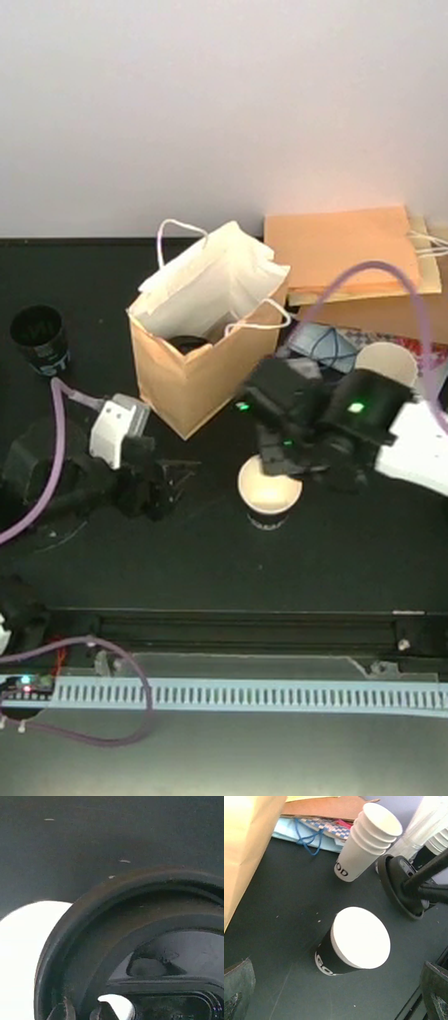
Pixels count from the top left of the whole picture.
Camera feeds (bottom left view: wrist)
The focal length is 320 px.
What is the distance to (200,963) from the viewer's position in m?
0.096

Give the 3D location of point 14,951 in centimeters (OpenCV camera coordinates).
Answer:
(-5.6, 2.5, 17.9)

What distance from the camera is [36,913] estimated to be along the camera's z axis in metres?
0.178

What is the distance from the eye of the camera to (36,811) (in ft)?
0.936

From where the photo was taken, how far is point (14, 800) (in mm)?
285

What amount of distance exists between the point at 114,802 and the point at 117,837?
0.032 metres

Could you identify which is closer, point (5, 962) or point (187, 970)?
point (187, 970)

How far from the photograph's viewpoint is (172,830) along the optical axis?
28.8cm

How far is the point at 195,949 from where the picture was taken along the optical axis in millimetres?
95

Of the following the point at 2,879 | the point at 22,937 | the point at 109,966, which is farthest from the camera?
the point at 2,879

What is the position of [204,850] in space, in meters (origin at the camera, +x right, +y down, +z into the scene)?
(0.080, -0.050, 0.289)

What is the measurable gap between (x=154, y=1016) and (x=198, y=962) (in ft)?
0.072

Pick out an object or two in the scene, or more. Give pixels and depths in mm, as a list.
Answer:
- round black plastic lid (165,972): 97 mm

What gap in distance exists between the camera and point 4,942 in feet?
0.588

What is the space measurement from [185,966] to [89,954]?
0.028 metres

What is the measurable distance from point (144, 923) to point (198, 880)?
2.5 cm

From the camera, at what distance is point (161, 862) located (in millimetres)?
288

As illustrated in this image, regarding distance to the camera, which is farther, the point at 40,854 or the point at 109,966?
the point at 40,854
